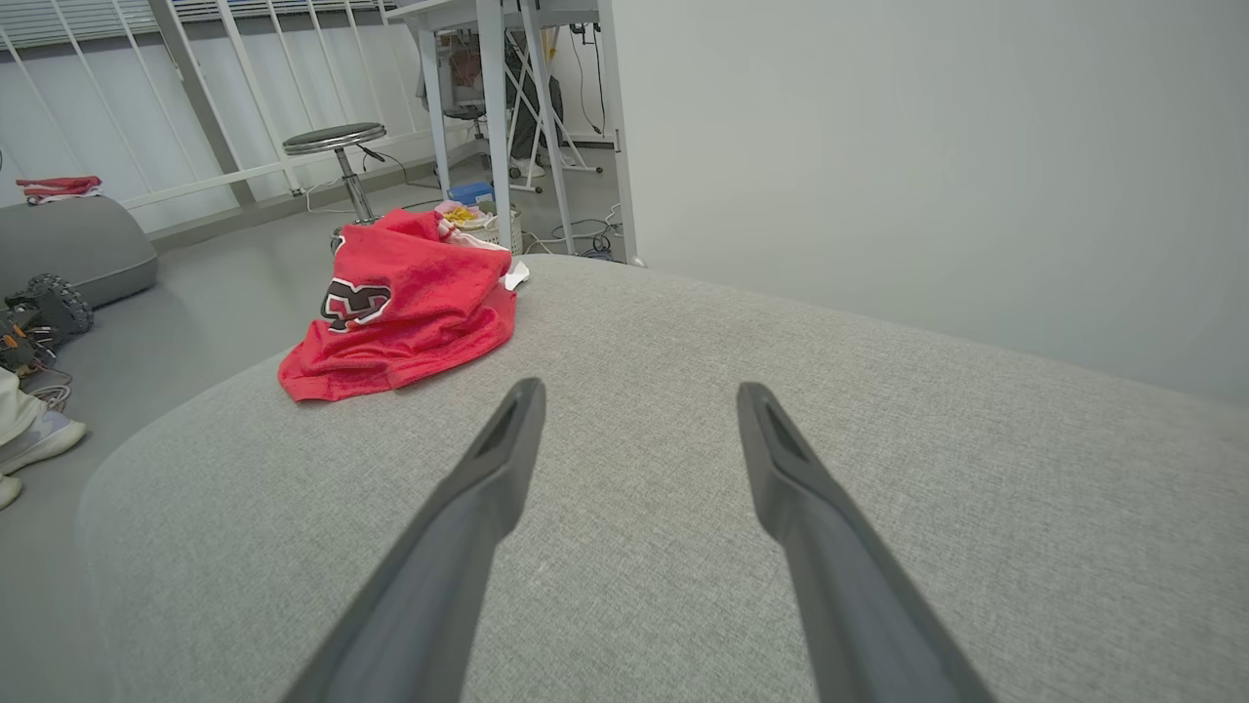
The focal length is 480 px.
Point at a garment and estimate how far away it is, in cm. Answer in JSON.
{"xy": [418, 306], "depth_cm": 36.0}
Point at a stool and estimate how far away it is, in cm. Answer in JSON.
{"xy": [336, 138], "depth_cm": 151.9}
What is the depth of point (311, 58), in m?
2.435
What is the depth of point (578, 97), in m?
2.745
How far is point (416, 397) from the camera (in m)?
0.350
